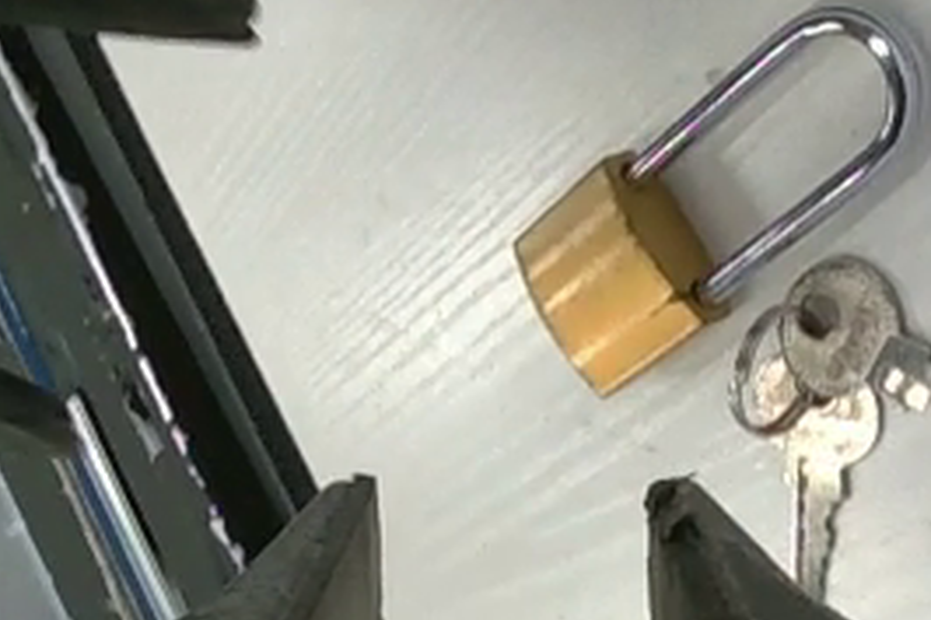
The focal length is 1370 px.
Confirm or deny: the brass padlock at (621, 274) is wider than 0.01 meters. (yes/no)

Yes.

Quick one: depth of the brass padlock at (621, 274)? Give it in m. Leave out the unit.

0.204

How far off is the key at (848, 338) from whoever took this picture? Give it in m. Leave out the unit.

0.190

